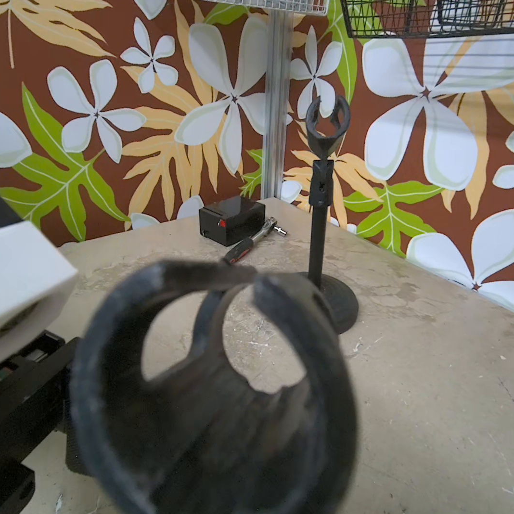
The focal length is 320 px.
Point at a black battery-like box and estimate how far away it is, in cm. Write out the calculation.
Position in the image: (233, 217)
Edge pixels: (200, 231), (264, 210)
Apparent size = sqrt((264 - 200)**2 + (231 - 210)**2) = 67 px
True size ~ 12.1 cm
Depth = focal length * true size / apparent size = 320 * 12.1 / 67 = 57.8 cm
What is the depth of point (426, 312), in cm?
41.2
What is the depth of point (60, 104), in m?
0.502
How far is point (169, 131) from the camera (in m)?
0.616
